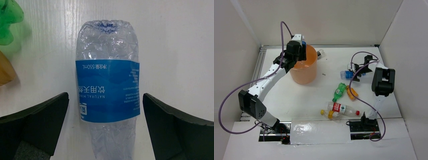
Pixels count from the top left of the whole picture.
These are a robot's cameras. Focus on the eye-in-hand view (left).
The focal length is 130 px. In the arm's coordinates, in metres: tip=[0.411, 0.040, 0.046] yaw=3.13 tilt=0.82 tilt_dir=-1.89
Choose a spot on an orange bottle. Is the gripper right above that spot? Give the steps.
Orange bottle: pixel (5, 71)
Going straight down, the gripper lands at: (104, 95)
Offset right in the picture ≈ -0.097 m
Offset up in the picture ≈ 0.029 m
Picture right, in the arm's axes = (cos(yaw), sin(yaw)) = (cos(3.13), sin(3.13)) = (-1.000, 0.012)
Picture up, in the arm's axes = (-sin(yaw), cos(yaw)) = (-0.012, -1.000)
Move = offset right × picture right + offset up × picture up = -0.097 × (-1.000, 0.012) + 0.029 × (-0.012, -1.000) = (0.097, -0.030) m
New position = tip + move = (0.411, 0.040) + (0.097, -0.030) = (0.508, 0.010) m
Length of the move = √(0.097² + (-0.030)²) = 0.102 m
Lined up (within 0.02 m)? 0.102 ≥ 0.02, so no
